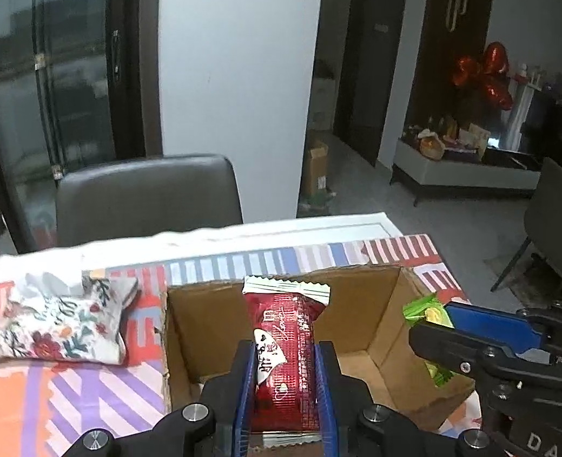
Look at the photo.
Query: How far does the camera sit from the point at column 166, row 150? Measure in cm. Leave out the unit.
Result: 126.7
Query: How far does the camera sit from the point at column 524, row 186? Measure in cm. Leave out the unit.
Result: 256.5
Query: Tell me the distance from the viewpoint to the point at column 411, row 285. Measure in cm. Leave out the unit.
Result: 30.6
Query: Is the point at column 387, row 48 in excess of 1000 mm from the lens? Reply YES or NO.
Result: YES
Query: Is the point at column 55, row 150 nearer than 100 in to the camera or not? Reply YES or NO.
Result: YES
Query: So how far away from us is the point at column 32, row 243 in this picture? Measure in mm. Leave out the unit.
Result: 1389
